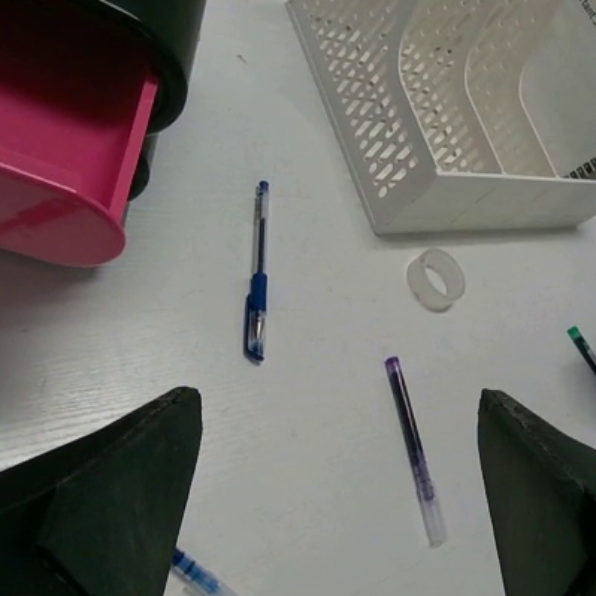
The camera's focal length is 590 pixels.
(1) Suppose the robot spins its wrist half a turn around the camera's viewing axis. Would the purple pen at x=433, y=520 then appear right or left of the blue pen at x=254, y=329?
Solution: left
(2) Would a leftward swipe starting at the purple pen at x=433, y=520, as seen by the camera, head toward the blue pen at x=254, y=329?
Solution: yes
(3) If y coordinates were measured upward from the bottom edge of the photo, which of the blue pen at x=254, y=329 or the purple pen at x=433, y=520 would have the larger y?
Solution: the blue pen
